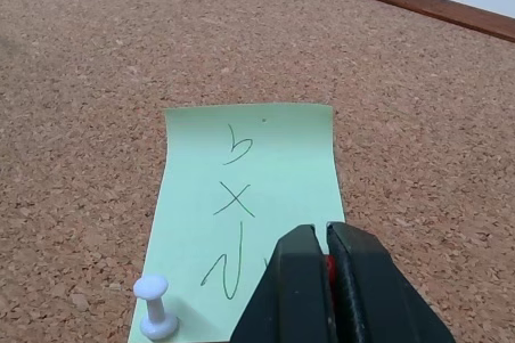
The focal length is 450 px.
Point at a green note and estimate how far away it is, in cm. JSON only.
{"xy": [251, 169], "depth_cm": 13.2}
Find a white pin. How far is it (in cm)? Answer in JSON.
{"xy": [160, 324], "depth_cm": 9.4}
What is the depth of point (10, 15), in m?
0.209
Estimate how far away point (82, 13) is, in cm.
20.9
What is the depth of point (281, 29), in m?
0.196
